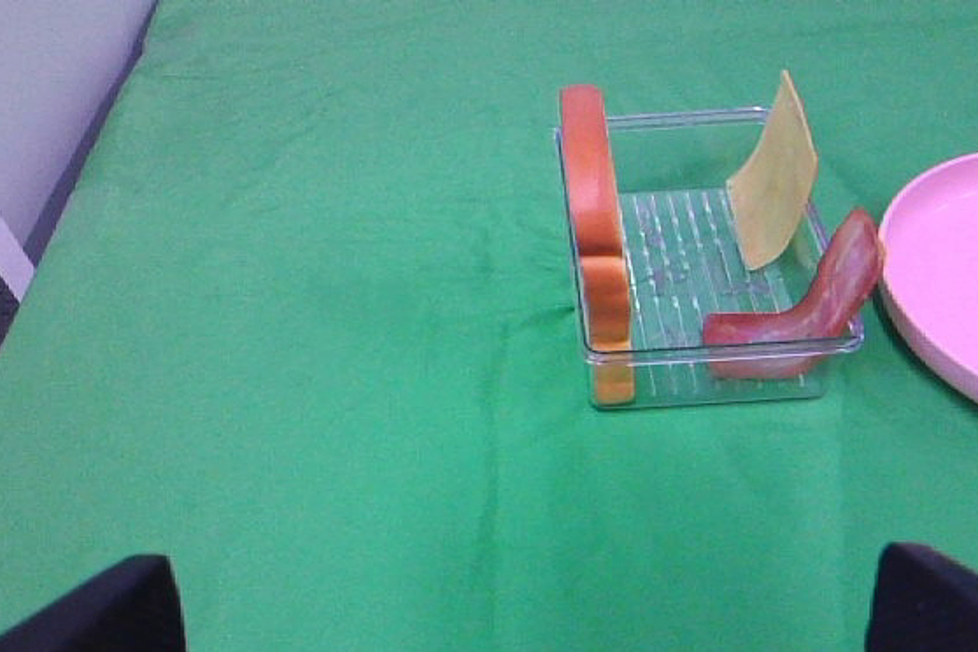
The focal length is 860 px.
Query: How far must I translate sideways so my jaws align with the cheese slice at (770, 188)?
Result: Best guess: 14.6cm right.
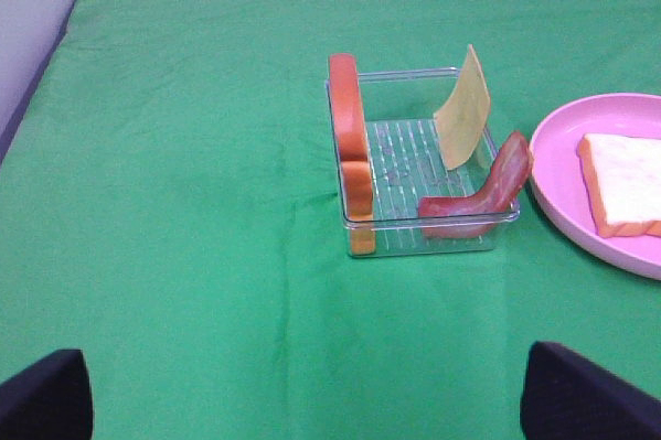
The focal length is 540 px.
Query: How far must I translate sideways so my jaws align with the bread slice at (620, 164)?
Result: Best guess: 26.8cm right.
